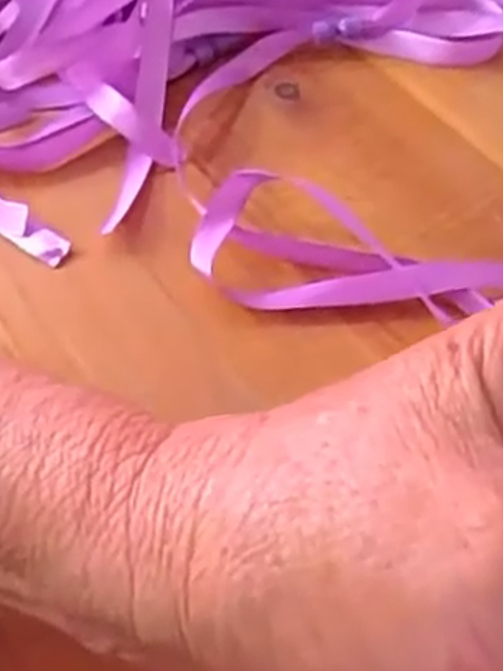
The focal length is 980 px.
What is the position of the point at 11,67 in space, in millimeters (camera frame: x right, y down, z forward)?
(-81, -91, 337)

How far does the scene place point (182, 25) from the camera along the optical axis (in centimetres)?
35.2

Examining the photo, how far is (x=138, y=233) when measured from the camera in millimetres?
311

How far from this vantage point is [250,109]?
1.125 ft

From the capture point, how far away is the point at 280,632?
0.454ft

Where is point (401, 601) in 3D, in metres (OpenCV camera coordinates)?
(0.019, 0.034, 0.127)

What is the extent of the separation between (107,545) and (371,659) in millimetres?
49

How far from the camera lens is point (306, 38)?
1.186 ft

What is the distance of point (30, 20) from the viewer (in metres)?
0.362

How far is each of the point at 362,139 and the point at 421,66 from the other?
0.153 ft

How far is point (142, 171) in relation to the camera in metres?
0.323

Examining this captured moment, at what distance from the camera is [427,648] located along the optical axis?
0.415ft

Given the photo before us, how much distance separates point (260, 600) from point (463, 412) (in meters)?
0.039

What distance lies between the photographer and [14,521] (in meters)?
0.172

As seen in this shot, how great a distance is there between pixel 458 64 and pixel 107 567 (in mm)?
258

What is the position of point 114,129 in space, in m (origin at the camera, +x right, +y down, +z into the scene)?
(-0.046, -0.070, 0.333)

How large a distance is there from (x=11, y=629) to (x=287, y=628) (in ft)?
0.442

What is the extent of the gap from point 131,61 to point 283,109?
0.056m
